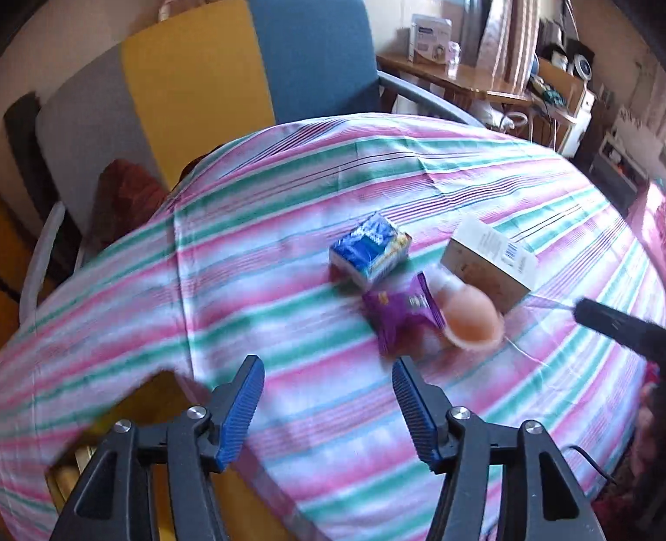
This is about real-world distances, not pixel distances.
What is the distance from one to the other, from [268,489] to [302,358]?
119 mm

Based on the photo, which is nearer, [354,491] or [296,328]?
[354,491]

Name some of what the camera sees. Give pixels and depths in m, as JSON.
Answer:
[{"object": "gold tin", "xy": [163, 398], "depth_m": 0.177}, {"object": "blue-and-white carton", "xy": [369, 251], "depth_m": 0.253}, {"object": "crumpled purple foil packet", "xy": [401, 317], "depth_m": 0.209}]

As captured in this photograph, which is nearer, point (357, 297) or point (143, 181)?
point (357, 297)

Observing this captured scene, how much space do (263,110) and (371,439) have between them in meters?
0.808

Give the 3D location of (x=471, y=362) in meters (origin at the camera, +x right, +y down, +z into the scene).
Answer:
(0.129, 0.083, 0.213)

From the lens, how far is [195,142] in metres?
0.636

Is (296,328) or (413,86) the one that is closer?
(296,328)

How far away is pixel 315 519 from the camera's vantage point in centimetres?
13.7

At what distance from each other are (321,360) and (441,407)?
0.155 meters

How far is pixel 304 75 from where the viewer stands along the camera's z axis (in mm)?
635

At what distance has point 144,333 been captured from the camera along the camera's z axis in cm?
23.2

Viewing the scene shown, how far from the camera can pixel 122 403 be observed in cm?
14.8

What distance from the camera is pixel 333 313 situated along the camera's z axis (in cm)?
24.5

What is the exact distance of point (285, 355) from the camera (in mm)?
220

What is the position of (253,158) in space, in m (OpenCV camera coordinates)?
(-0.109, -0.158, 0.339)

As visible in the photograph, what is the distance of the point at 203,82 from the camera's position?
0.532 metres

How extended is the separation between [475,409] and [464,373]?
0.036 metres
